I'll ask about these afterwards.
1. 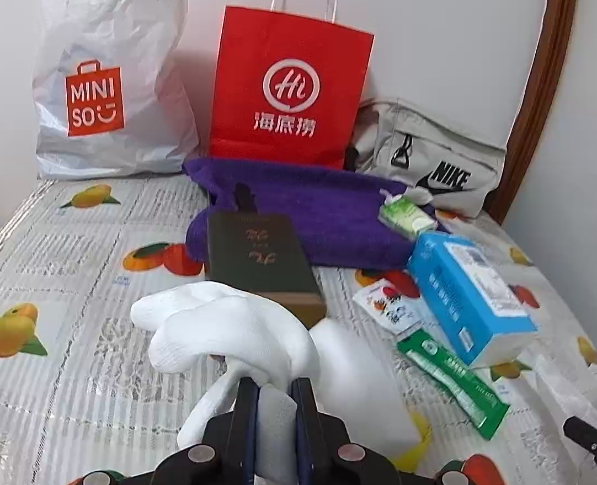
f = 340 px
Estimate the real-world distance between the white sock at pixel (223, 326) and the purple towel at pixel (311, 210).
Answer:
14.4 in
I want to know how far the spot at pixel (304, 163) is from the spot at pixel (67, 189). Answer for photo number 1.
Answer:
14.7 in
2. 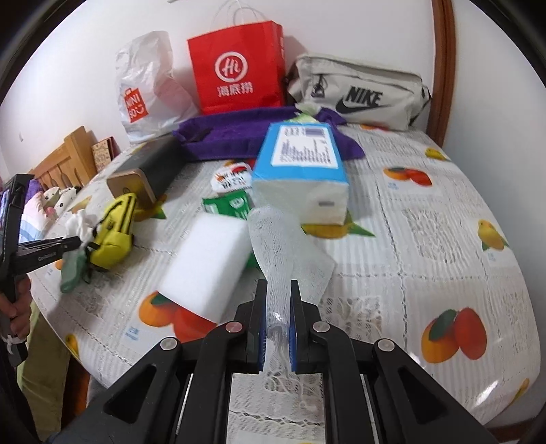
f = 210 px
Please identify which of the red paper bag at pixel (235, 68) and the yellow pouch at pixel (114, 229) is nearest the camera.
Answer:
The yellow pouch
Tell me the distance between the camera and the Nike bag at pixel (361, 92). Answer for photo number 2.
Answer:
15.1 in
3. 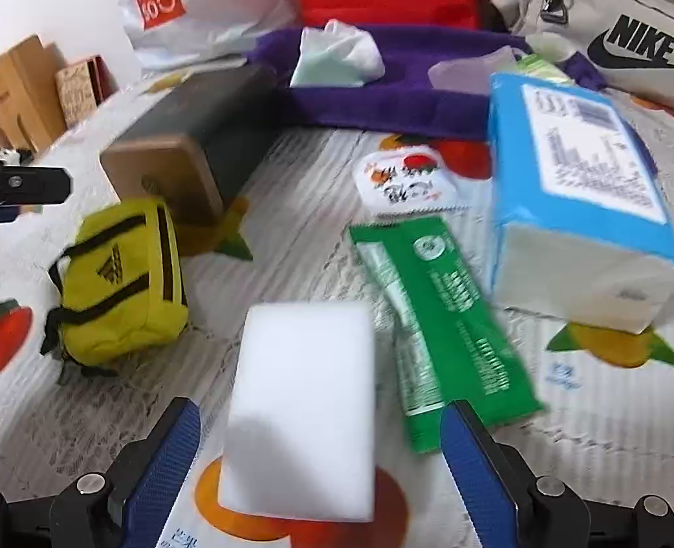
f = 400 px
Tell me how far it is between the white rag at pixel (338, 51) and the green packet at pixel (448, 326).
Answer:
10.8 in
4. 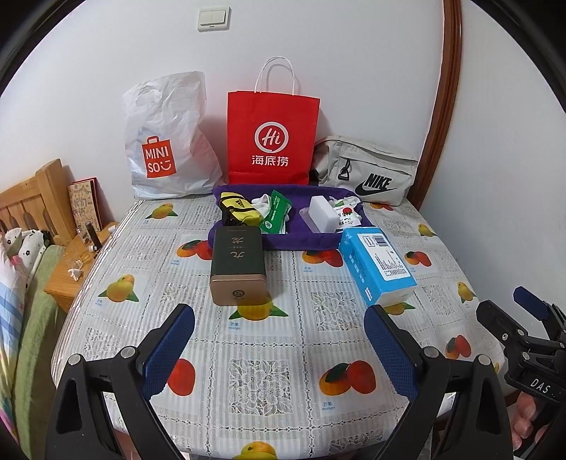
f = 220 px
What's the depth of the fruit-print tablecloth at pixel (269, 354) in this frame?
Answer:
10.7 in
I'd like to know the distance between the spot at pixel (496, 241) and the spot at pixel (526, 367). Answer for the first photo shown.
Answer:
13.6 in
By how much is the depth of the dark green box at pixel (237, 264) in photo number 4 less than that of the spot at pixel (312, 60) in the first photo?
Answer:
6.4 in
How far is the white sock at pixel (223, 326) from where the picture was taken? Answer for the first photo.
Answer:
4.7 in
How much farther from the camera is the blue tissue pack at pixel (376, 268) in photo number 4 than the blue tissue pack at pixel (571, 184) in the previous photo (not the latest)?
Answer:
7.4 in
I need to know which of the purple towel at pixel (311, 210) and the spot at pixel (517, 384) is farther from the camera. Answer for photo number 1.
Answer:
The purple towel at pixel (311, 210)
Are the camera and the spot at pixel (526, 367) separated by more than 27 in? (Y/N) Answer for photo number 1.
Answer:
N
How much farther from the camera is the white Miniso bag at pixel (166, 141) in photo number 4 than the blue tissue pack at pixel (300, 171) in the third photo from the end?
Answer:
8.4 in
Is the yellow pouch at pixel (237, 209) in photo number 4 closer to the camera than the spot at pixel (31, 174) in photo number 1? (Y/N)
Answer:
Y
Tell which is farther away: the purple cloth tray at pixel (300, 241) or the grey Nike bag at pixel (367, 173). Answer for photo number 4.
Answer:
The grey Nike bag
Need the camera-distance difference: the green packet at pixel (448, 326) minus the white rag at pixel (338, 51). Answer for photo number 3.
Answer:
-6.1 in
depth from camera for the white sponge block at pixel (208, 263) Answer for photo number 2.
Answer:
5.7 in
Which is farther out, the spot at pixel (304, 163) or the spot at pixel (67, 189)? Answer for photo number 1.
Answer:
The spot at pixel (304, 163)
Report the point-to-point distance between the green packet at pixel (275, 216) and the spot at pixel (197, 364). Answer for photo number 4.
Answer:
12.4 in
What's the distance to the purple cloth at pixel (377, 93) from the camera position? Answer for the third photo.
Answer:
10.5 in
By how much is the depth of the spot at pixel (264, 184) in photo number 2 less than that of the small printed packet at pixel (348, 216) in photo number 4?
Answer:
11.3 in
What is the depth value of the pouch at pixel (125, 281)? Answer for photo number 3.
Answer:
7.2 in
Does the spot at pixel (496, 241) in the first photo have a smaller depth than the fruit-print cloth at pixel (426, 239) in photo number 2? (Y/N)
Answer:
N
